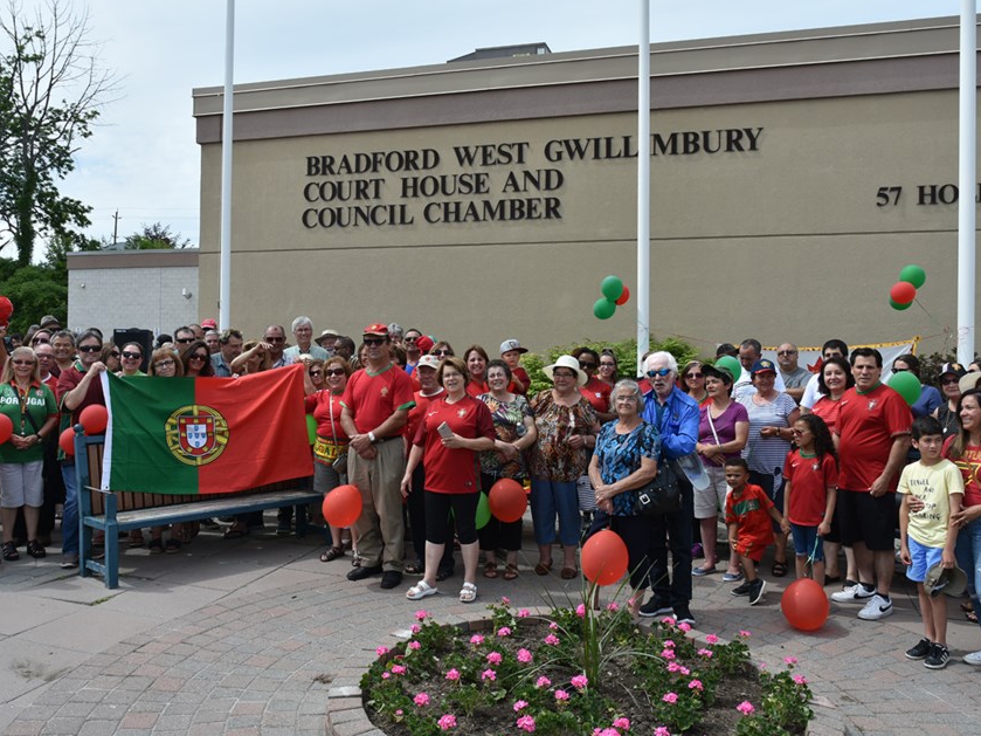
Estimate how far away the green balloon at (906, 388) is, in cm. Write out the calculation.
Edge pixels: (892, 373), (918, 399)
Real size ≈ 29.4 cm
Size in the image = sqrt((918 - 892)^2 + (399 - 373)^2) = 37 px
Focal length ≈ 870 px
Distance from the camera = focal length * real size / size in the image = 870 * 29.4 / 37 = 691.3 cm
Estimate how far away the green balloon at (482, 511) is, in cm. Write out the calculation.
Edge pixels: (482, 492), (482, 528)
Real size ≈ 30.2 cm
Size in the image = 528 - 492 = 36 px
Distance from the camera = focal length * real size / size in the image = 870 * 30.2 / 36 = 729.8 cm
